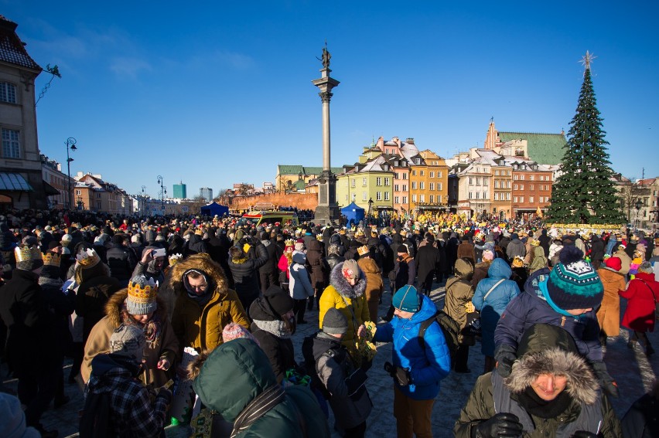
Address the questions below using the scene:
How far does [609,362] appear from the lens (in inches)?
250

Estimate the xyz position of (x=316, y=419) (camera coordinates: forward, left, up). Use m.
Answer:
(1.78, 0.06, -0.99)

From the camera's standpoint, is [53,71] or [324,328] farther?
[53,71]

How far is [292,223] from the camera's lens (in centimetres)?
2288

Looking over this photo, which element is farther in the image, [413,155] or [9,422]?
[413,155]

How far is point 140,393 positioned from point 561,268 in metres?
3.23

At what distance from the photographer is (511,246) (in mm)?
11492

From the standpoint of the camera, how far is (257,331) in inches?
127

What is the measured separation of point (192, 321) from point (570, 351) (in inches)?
133

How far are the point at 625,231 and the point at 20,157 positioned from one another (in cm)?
4470

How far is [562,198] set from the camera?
32.2 m

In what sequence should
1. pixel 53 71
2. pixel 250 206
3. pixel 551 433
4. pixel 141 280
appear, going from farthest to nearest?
pixel 250 206 → pixel 53 71 → pixel 141 280 → pixel 551 433

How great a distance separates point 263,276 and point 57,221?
59.5 feet

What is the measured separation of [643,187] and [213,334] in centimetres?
8527

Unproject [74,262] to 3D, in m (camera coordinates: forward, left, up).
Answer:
(7.99, 5.65, -0.96)

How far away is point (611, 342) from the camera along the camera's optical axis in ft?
24.0

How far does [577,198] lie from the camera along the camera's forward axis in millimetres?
31516

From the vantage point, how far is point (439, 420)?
4578mm

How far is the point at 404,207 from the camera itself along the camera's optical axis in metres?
64.9

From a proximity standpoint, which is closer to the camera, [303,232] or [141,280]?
[141,280]

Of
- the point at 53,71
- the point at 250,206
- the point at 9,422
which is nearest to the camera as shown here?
the point at 9,422

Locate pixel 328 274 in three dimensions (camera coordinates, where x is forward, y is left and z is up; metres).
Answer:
(9.45, 0.03, -1.46)

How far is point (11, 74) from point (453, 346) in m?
37.7
